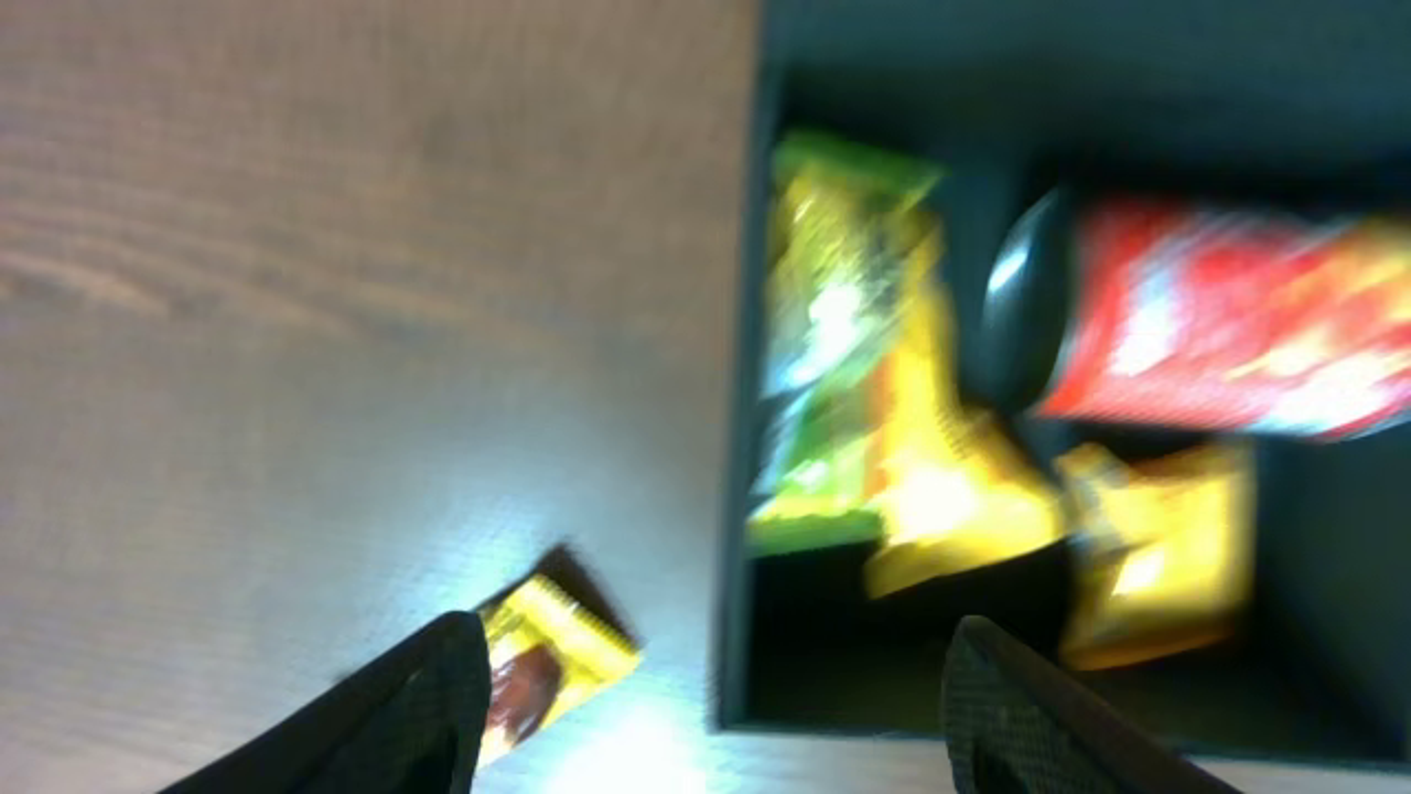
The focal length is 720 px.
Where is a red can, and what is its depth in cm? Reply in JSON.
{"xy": [1237, 309], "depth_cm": 18.3}
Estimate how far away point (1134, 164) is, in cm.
24.6
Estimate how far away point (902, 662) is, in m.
0.24
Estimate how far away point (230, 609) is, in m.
0.28
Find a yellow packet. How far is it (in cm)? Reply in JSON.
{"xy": [561, 658], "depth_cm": 26.0}
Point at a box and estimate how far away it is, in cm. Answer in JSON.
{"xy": [1037, 91], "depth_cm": 19.6}
